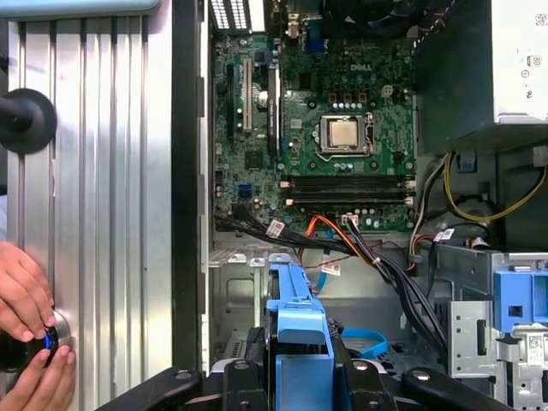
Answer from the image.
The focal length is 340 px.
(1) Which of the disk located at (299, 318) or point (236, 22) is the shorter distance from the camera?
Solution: disk located at (299, 318)
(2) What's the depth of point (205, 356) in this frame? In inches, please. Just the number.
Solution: 10.4
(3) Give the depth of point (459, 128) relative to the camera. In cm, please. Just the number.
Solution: 32.5
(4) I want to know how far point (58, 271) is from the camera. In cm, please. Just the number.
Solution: 43.3
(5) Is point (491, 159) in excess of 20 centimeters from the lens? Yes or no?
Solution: yes
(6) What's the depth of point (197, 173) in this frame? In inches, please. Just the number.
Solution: 10.2
